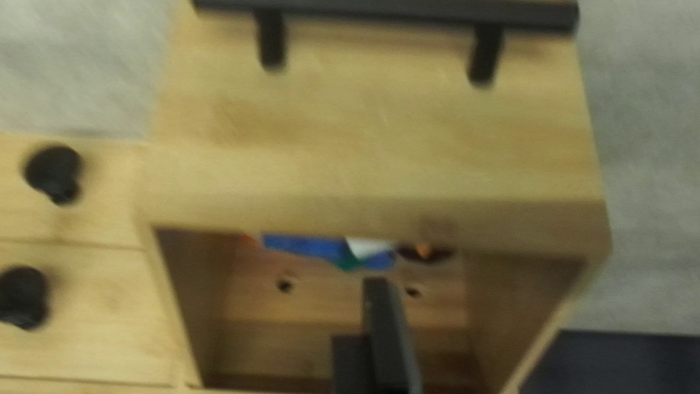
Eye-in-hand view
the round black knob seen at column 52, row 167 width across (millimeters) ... 29
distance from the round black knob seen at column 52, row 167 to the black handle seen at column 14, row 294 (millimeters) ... 76
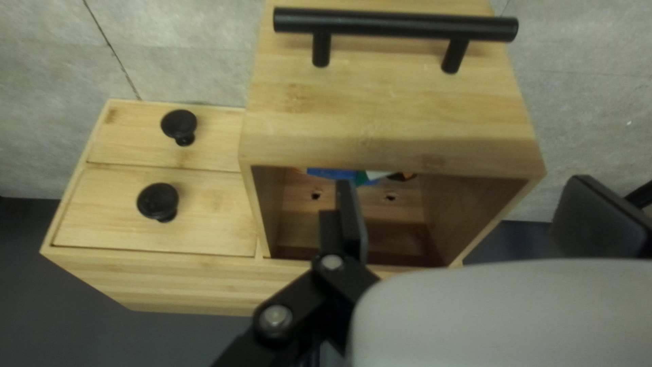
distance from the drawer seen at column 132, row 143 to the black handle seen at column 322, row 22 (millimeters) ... 229
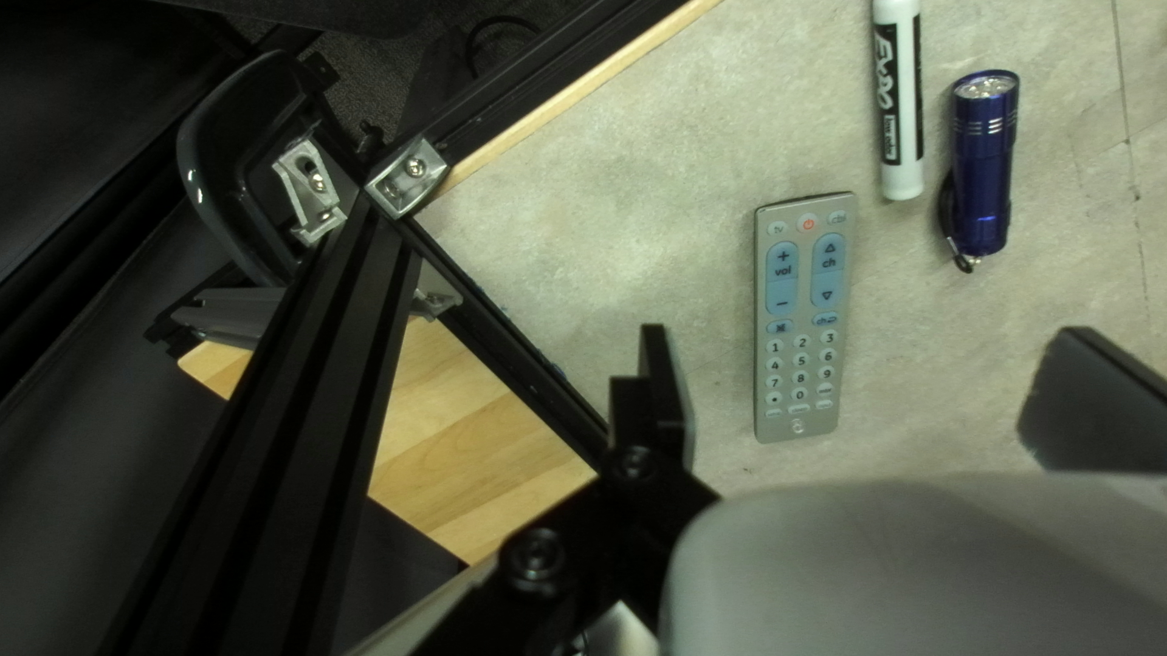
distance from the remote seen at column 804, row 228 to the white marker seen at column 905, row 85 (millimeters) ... 72
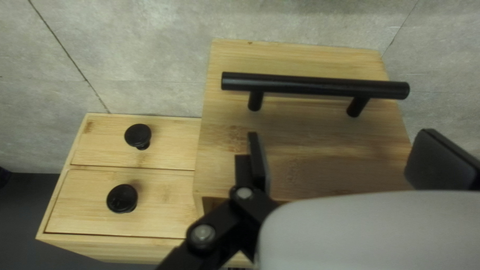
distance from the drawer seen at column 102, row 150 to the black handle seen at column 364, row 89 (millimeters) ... 294
